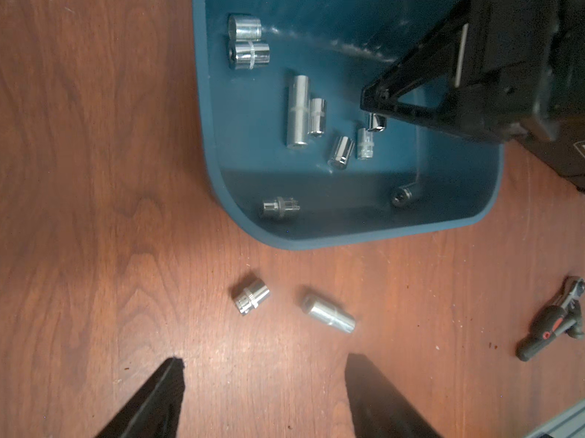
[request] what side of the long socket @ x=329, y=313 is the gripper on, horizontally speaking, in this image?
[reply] Left.
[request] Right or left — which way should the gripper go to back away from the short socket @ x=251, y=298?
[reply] Right.
